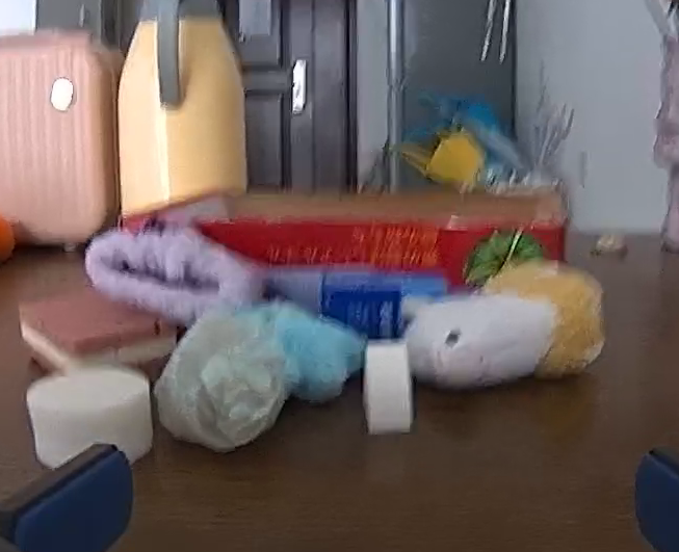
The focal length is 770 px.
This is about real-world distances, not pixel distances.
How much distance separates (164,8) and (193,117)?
11.5cm

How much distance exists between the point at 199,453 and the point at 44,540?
0.828 feet

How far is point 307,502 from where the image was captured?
0.994 feet

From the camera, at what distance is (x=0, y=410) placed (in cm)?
39.4

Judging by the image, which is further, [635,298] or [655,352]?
[635,298]

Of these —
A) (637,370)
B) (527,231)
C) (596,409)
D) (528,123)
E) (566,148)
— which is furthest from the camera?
(528,123)

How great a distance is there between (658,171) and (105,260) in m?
1.355

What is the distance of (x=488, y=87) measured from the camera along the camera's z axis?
3.243m

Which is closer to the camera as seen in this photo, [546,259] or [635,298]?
[546,259]

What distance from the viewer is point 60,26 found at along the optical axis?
10.087 ft

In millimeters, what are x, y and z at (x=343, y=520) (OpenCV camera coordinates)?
(1, 94, 288)

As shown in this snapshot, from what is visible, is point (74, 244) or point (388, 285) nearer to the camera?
point (388, 285)

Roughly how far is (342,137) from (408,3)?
1.852 meters

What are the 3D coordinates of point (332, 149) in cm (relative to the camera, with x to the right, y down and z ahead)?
(-5.1, -82.6, 501.6)

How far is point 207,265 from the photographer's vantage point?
1.446 feet

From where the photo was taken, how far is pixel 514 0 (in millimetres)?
3131

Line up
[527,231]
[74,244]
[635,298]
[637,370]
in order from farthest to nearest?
[74,244]
[635,298]
[527,231]
[637,370]

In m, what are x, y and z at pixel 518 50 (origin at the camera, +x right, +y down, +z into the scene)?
(0.753, -0.960, 3.135)

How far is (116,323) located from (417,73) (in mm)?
2994

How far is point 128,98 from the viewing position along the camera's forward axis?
0.769 meters

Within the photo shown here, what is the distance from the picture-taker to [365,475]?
0.325 meters

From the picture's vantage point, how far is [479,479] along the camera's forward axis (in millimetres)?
316

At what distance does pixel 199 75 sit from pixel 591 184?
1.550 meters
